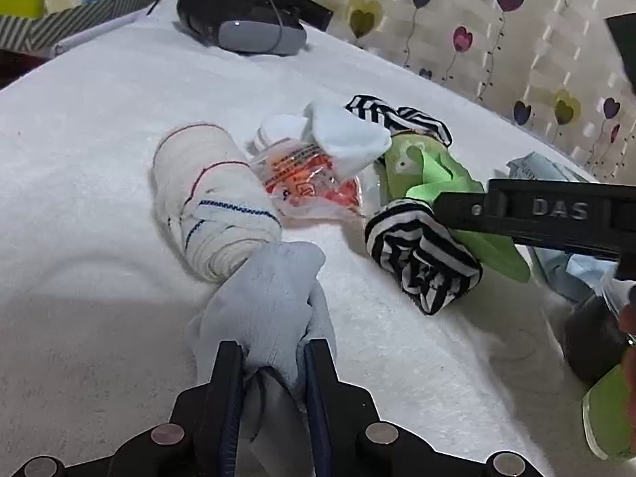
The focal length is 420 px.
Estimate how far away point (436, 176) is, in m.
0.24
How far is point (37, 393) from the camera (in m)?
0.13
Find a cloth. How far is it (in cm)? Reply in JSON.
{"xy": [216, 210], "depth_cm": 16.2}
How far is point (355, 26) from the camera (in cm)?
63.9
